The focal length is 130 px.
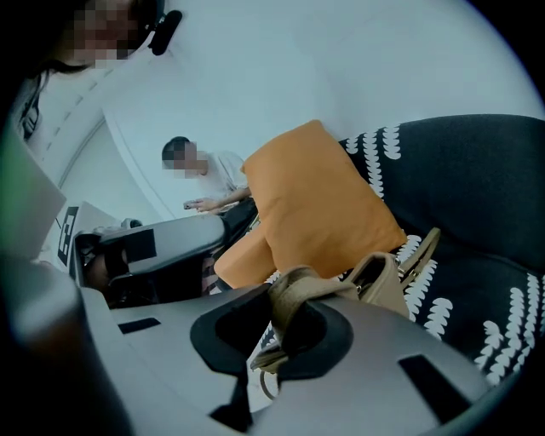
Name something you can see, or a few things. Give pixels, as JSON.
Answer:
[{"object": "strap", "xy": [296, 291]}]

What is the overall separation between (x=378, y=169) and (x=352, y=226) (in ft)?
0.661

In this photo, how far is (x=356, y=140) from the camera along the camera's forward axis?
0.351 m

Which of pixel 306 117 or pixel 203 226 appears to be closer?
pixel 203 226

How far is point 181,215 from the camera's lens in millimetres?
1146

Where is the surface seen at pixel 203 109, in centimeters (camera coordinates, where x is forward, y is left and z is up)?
(91.8, 67.1, 104.4)

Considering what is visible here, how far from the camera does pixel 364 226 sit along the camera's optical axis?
0.989 ft

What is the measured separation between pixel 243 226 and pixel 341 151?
2.302ft

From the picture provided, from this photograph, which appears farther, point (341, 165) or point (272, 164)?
point (272, 164)

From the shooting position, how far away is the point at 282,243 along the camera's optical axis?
383 mm

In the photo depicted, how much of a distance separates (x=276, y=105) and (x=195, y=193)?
1064 millimetres

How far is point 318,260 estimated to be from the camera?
13.18 inches

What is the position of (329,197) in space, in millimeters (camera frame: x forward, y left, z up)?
(326, -148, 55)

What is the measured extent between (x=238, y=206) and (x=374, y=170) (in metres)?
0.793

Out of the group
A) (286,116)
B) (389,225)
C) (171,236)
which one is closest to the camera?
(171,236)

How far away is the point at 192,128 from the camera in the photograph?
3.245ft

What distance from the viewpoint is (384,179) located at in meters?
0.309

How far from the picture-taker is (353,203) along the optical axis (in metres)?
0.310
